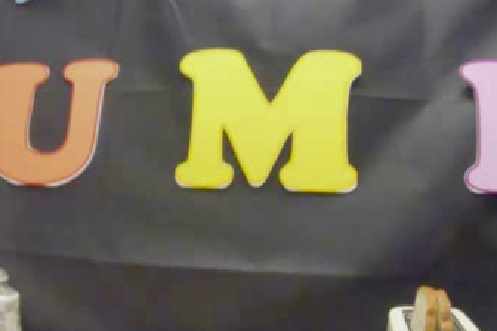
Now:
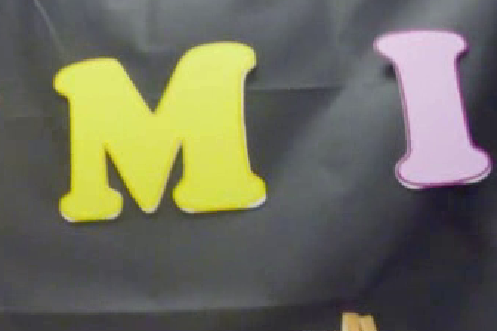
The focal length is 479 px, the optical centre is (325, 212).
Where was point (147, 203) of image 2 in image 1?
[255, 178]
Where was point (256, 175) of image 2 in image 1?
[351, 166]
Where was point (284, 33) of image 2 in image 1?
[386, 47]
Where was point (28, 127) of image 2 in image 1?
[147, 100]
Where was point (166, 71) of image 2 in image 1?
[284, 69]
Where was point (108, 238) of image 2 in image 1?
[216, 205]
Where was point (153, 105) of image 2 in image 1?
[269, 97]
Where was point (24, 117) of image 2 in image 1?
[143, 90]
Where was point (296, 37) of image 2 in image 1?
[395, 52]
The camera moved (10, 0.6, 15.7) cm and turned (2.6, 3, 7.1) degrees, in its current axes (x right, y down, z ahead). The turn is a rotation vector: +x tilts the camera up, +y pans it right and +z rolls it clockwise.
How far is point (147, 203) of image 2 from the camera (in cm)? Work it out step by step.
In image 1: (255, 178)
Lens distortion: too large to triangulate
Estimated depth ≈ 71.0 cm
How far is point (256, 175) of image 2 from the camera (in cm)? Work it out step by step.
In image 1: (351, 166)
Lens distortion: too large to triangulate
Estimated depth ≈ 72.8 cm
